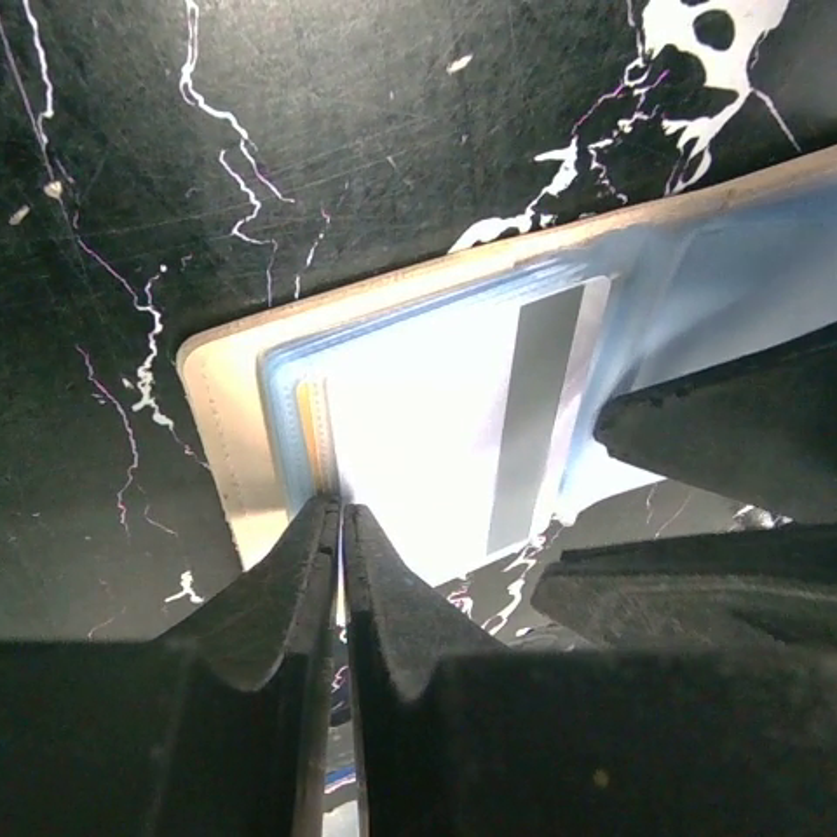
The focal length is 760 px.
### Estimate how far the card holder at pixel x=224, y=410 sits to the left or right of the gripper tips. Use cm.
2 centimetres left

